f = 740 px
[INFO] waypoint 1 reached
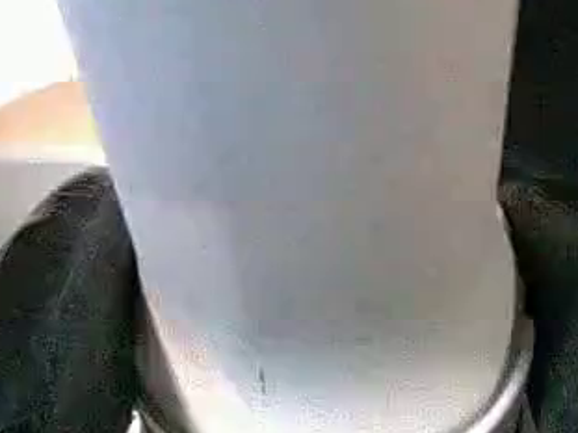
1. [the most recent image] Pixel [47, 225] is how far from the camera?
Its depth is about 0.075 m.
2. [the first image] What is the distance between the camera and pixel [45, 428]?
Roughly 0.062 m.
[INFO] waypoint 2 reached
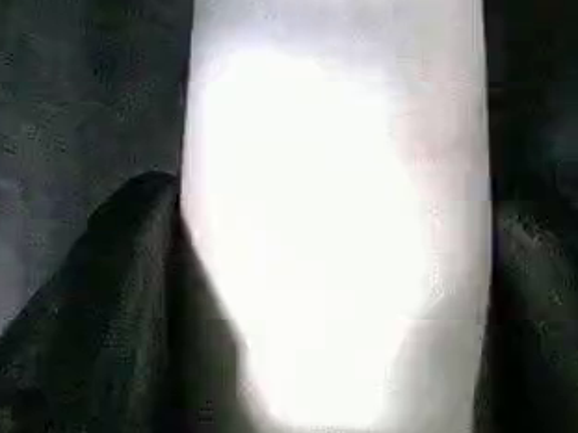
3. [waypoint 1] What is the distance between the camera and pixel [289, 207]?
0.061 m, roughly.
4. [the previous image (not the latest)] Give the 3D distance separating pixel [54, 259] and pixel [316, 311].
Straight line: 0.025 m.
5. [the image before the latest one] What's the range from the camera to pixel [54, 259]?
Roughly 0.071 m from the viewpoint.
